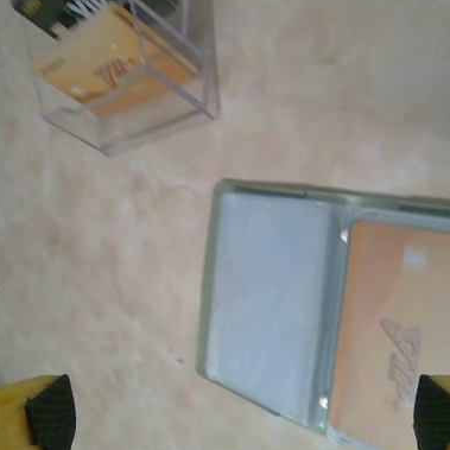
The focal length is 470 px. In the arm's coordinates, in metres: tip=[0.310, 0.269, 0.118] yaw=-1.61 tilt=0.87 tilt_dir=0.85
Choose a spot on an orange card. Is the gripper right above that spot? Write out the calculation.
Orange card: pixel (420, 325)
Where the gripper would land: (432, 330)
Gap right in the picture ≈ -0.004 m
Gap up in the picture ≈ 0.001 m
Picture right, in the arm's axes = (cos(yaw), sin(yaw)) = (cos(-1.61), sin(-1.61)) = (-0.039, -0.999)
Picture up, in the arm's axes = (-sin(yaw), cos(yaw)) = (0.999, -0.039)
Move = gap right · picture right + gap up · picture up = -0.004 · (-0.039, -0.999) + 0.001 · (0.999, -0.039) = (0.001, 0.004) m
New position = tip + move = (0.310, 0.269) + (0.001, 0.004) = (0.311, 0.273) m
Distance to move = √(0.001² + 0.004²) = 0.004 m
Lined up (within 0.02 m)? 0.004 < 0.02, so yes
